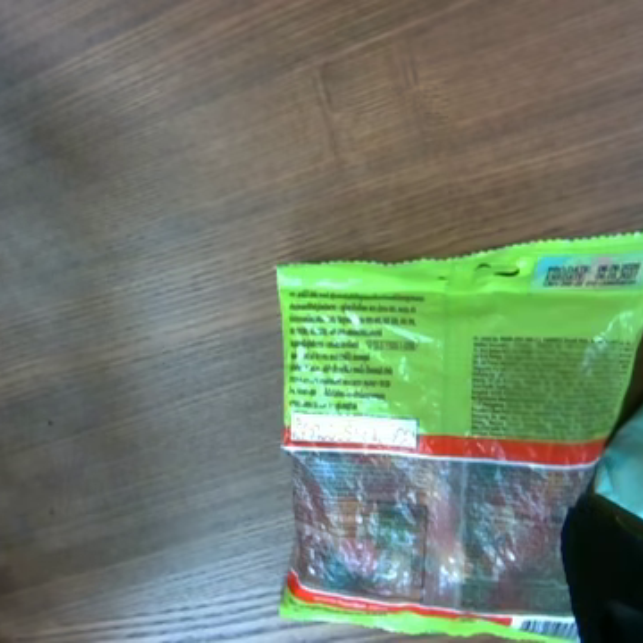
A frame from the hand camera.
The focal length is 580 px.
[request] Is the green packet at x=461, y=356 positioned to the left or right of the gripper in this frame?
[reply] right
[request] Along the approach vector, what's the offset from the TCP to the green packet? Give it in centimetres.
[reply] 12.0 cm
